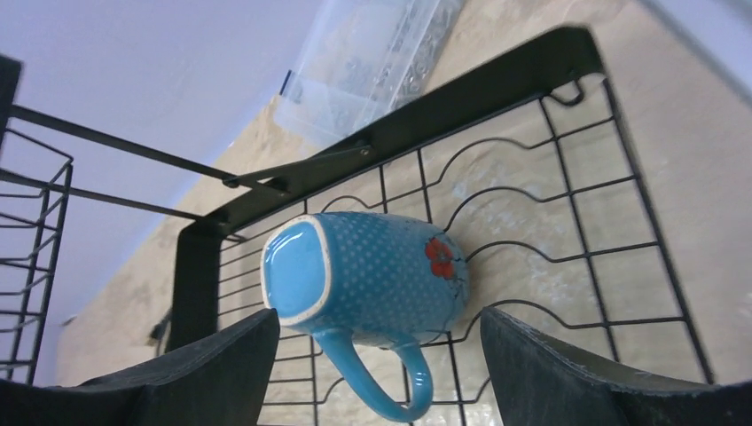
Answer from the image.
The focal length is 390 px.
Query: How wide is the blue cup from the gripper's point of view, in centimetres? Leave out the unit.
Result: 10.1
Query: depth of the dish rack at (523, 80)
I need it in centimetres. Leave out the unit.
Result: 22.4
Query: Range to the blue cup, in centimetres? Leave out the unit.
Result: 17.0
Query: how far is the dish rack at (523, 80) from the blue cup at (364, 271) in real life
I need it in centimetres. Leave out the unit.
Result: 14.8
